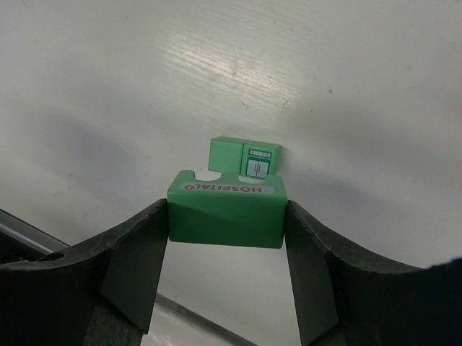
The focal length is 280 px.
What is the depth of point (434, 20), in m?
0.223
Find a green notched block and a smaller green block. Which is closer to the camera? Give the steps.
Green notched block: at (225, 220), depth ≈ 14.1 cm
Smaller green block: at (245, 158), depth ≈ 24.7 cm
Compare the depths: 14.1 < 24.7
Answer: green notched block
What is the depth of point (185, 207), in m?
0.139
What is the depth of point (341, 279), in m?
0.066
